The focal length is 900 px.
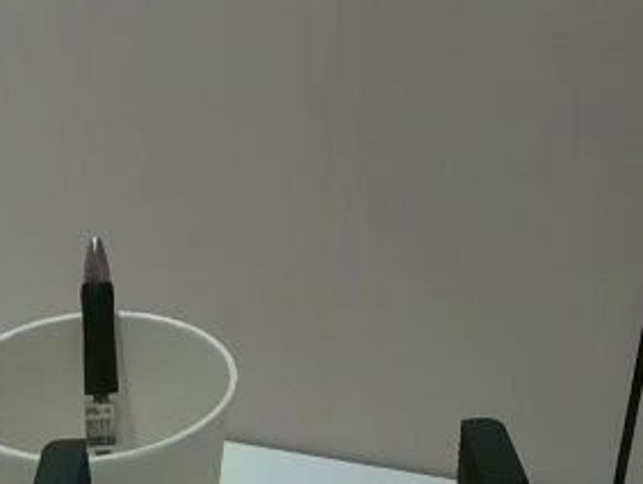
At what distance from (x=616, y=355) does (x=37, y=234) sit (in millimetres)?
269

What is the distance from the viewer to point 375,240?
394 millimetres

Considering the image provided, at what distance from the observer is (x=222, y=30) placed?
0.37 meters

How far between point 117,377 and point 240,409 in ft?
0.44

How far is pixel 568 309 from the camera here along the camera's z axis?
38.8 centimetres

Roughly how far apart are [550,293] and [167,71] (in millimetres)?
188

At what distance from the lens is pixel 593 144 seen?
1.178 feet

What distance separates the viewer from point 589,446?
411 mm

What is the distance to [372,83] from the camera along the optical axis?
36.7 centimetres

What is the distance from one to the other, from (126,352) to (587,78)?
20.2cm

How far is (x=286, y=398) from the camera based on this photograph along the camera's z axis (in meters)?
0.43

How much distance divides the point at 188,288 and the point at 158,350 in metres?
0.11

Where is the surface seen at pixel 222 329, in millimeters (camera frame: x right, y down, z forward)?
(-48, 41, 428)

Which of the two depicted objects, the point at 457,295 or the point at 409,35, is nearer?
the point at 409,35

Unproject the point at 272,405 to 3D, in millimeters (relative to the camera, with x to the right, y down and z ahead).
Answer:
(-24, 78, 438)

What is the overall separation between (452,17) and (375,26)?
0.100ft

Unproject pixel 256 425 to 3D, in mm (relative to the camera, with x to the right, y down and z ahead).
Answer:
(-33, 90, 445)

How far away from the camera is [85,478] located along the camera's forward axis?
0.16 m

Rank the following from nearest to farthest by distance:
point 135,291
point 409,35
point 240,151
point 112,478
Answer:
1. point 112,478
2. point 409,35
3. point 240,151
4. point 135,291

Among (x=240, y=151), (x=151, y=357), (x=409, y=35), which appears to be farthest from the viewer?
(x=240, y=151)

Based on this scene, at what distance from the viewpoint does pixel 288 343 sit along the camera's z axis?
42.3cm

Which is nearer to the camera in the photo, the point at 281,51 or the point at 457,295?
the point at 281,51
